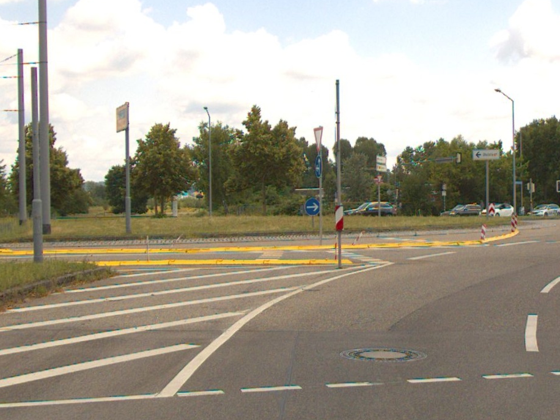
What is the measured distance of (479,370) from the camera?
873cm

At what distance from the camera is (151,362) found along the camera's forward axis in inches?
362

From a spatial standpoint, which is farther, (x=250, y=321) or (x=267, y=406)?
(x=250, y=321)

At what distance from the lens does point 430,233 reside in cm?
3375

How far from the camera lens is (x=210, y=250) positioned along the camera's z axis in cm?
2602

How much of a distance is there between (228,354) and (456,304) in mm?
5155

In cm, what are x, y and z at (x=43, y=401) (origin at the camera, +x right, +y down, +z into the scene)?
(-174, 135, 761)

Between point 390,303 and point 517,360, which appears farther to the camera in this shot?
point 390,303

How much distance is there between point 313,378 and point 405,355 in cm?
144

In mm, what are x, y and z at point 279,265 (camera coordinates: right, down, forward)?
(-2, 1109, 21095)

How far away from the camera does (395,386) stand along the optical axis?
7.83 metres

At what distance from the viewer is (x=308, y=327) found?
11.5 metres

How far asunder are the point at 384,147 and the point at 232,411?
2803 inches

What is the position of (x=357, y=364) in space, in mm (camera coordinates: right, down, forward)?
(701, 1336, 8971)

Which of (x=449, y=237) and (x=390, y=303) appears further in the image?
(x=449, y=237)

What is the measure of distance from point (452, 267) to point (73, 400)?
13.8 metres

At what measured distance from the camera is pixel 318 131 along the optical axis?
90.8 feet

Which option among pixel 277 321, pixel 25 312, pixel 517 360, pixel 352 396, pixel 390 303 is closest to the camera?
pixel 352 396

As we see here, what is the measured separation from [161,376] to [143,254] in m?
17.2

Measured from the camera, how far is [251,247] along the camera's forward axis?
2642 cm

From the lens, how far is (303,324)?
11.7 meters

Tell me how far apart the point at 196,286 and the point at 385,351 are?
23.5 feet

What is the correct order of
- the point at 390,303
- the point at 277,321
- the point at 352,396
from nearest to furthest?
the point at 352,396
the point at 277,321
the point at 390,303
